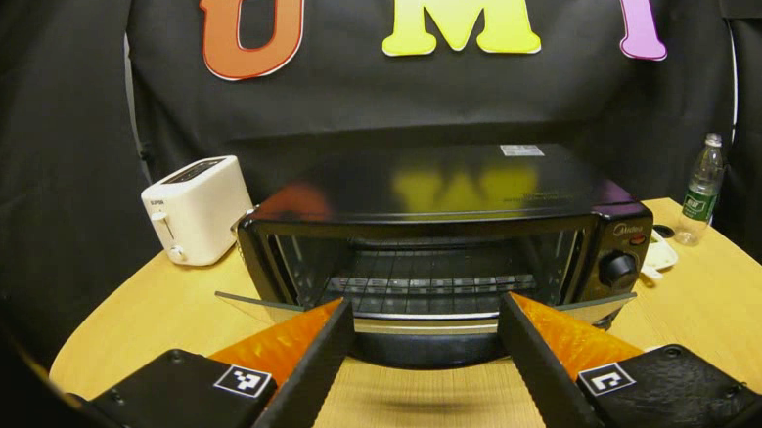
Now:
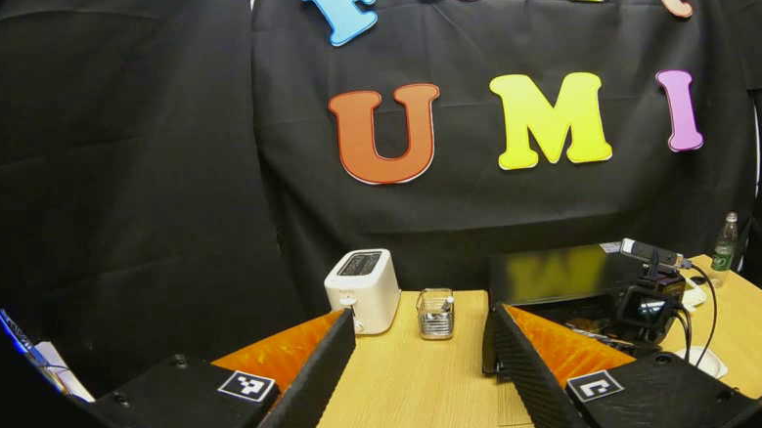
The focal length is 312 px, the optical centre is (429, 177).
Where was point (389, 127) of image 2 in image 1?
[257, 16]
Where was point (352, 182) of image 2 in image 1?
[214, 81]
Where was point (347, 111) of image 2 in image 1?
[216, 6]
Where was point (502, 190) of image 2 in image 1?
[388, 83]
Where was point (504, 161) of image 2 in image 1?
[389, 45]
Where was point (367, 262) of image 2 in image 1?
[204, 170]
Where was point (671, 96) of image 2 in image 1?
out of view
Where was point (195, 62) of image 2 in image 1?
out of view
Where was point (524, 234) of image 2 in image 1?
[410, 143]
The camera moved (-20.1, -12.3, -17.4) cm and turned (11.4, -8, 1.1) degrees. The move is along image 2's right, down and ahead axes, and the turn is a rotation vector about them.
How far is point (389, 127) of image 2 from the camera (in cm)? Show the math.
In image 1: (257, 16)
Lens distortion: too large to triangulate
Estimated depth ≈ 82.2 cm
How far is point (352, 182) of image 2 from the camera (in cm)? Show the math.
In image 1: (214, 81)
Lens distortion: too large to triangulate
Estimated depth ≈ 83.3 cm
